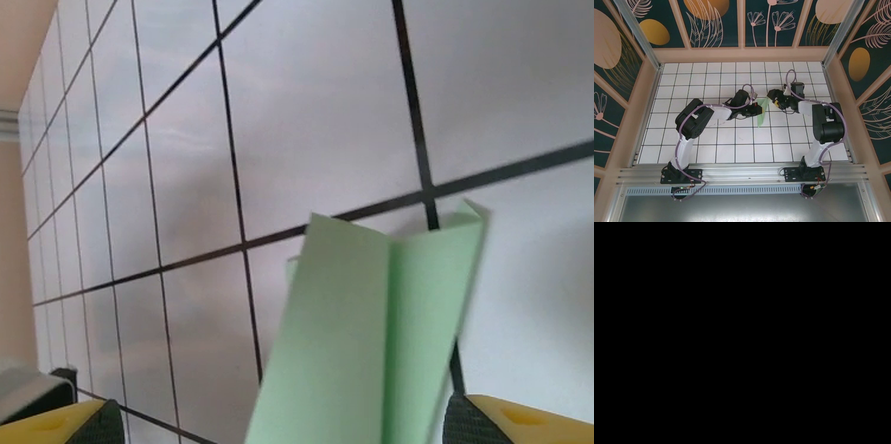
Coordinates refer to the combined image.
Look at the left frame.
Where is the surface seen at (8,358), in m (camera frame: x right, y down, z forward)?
(-0.448, 0.212, 0.687)

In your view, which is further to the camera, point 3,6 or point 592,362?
point 3,6

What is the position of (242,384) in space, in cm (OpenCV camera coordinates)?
(-2.6, 7.7, 21.6)

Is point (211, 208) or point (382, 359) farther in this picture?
point (211, 208)

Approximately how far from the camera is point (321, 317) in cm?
13.3

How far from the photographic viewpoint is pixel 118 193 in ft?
1.13

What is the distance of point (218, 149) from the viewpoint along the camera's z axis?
22.8cm

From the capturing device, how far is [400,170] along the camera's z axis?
144mm

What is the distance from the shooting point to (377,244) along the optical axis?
0.452 ft

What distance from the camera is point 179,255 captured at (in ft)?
0.88

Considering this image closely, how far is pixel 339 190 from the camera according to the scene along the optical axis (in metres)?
0.16

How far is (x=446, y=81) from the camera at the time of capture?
0.13 meters

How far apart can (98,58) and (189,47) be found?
0.17m

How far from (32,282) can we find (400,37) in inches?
26.93

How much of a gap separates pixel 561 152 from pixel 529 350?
47 millimetres

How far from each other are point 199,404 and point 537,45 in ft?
0.74

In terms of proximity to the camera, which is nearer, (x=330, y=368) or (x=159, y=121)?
(x=330, y=368)

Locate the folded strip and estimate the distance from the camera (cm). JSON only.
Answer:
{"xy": [369, 365], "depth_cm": 13.6}
